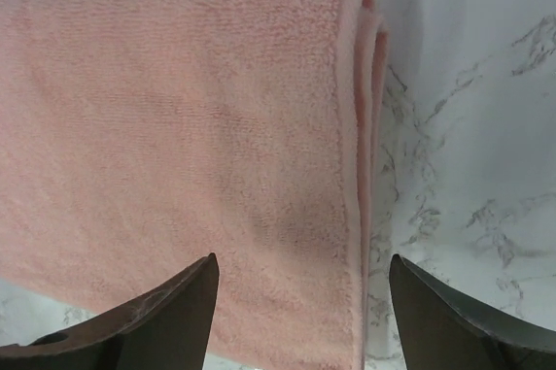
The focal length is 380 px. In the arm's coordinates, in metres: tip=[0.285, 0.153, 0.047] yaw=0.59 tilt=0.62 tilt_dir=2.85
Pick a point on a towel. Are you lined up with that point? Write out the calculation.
Towel: at (185, 121)
Spot straight below the gripper: (316, 251)
Error right in the picture ≈ -0.056 m
Error up in the picture ≈ 0.052 m
Picture right, in the arm's axes = (cos(yaw), sin(yaw)) = (cos(0.59), sin(0.59)) = (0.831, 0.556)
Picture up, in the arm's axes = (-sin(yaw), cos(yaw)) = (-0.556, 0.831)
Move = error right × picture right + error up × picture up = -0.056 × (0.831, 0.556) + 0.052 × (-0.556, 0.831) = (-0.075, 0.012) m
Goal = tip + move = (0.285, 0.153) + (-0.075, 0.012) = (0.210, 0.165) m
Length of the move = √((-0.075)² + 0.012²) = 0.076 m
Lined up (within 0.02 m)? 0.076 ≥ 0.02, so no
